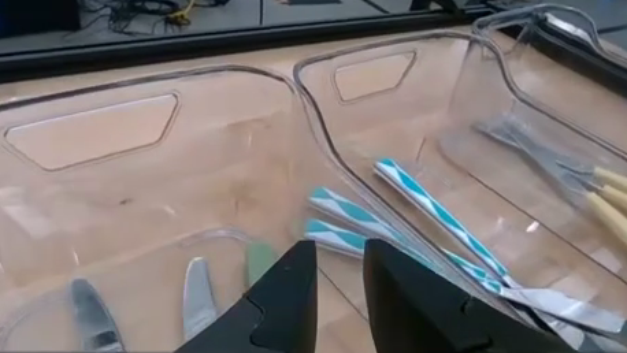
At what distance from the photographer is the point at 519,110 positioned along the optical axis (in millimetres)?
482

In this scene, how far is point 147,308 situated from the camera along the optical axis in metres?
0.214

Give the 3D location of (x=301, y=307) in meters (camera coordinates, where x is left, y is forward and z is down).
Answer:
(0.002, 0.069, 0.021)

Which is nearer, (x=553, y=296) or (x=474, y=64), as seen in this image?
(x=553, y=296)

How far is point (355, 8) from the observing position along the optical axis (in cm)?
315.2

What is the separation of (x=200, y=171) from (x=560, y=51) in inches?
21.58

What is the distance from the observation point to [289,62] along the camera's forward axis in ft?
1.546

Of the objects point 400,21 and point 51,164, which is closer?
point 51,164

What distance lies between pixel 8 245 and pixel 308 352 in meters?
0.215

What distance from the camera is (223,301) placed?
22.6 centimetres

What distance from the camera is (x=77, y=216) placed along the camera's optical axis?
24.8 cm

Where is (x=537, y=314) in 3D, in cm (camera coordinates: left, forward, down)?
(-13.1, 26.2, 8.1)

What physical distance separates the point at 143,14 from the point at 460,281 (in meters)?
2.606

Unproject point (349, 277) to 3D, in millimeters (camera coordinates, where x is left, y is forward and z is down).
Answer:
(-21, 256, 58)

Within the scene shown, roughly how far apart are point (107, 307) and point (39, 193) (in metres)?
0.094

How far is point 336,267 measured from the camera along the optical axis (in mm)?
260

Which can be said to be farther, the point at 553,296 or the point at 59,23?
the point at 59,23

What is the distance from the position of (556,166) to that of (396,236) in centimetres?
20.4

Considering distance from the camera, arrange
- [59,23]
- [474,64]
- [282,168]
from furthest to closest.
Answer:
1. [59,23]
2. [474,64]
3. [282,168]

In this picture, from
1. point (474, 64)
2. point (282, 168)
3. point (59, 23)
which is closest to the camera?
point (282, 168)

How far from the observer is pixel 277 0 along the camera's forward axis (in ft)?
9.852

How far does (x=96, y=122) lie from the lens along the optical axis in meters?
0.315

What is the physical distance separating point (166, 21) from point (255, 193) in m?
2.460
